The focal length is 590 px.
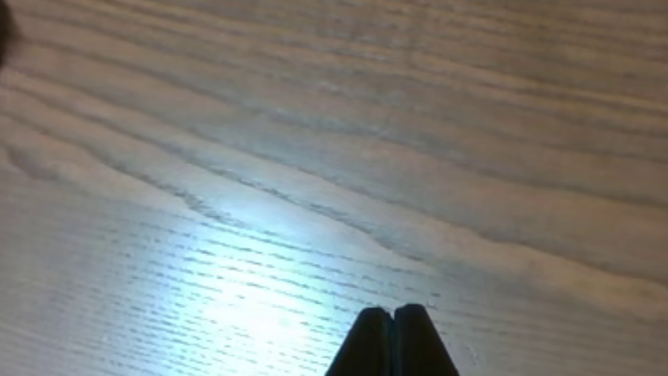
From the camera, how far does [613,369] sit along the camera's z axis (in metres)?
0.236

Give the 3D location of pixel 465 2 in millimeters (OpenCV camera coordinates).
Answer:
(51, -72, 219)

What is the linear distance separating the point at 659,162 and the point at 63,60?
25.6 cm

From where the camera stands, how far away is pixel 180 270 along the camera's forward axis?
0.906 feet

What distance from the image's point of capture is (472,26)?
220mm

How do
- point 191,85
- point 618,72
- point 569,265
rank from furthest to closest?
point 191,85 > point 569,265 > point 618,72

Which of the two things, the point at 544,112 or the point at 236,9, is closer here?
the point at 544,112

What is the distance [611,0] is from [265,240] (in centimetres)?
17.2

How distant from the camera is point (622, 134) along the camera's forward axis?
21.5 centimetres

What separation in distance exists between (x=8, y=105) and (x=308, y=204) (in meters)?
0.149

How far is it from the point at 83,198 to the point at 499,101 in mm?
193

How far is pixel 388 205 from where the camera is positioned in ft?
0.803

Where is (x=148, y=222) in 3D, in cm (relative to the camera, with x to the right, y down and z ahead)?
(-8.3, 1.5, 27.5)

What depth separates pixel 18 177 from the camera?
28.8cm

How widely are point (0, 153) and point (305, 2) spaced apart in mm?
164

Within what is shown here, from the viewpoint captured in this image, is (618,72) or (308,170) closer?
(618,72)

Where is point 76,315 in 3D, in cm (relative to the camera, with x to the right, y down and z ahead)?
(-12.2, 6.0, 29.6)

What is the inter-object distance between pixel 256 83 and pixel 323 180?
0.163 feet

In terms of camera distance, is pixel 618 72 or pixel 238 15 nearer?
pixel 618 72

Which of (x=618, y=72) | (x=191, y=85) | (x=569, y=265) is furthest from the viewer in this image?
(x=191, y=85)

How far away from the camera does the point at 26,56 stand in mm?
273

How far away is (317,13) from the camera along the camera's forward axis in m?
0.235

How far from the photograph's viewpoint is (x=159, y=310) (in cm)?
28.4
